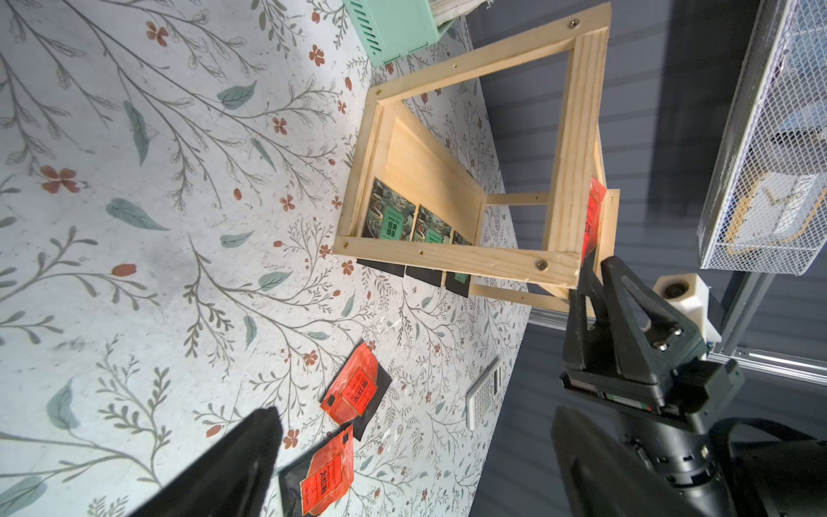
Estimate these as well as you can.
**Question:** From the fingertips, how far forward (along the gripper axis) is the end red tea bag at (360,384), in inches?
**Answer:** The end red tea bag at (360,384): 7.3 inches.

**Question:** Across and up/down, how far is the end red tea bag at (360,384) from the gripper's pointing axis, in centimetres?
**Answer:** It's 6.4 centimetres left and 19.8 centimetres down in the gripper's frame.

